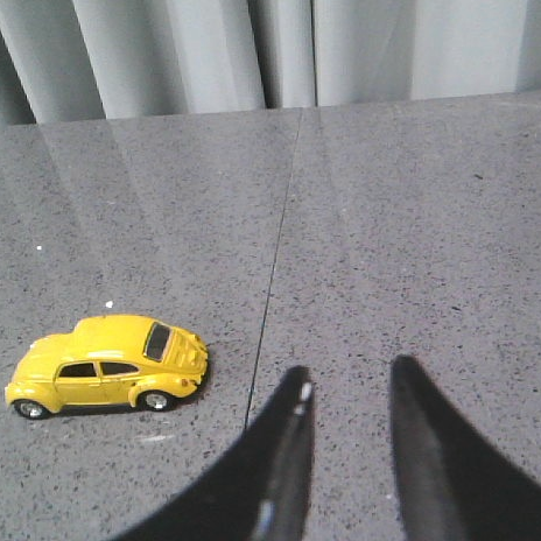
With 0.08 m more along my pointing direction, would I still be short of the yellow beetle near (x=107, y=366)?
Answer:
yes
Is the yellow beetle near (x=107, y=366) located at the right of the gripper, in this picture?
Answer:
no
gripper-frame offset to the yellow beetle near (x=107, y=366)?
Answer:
left by 0.128 m / down by 0.092 m / forward by 0.161 m
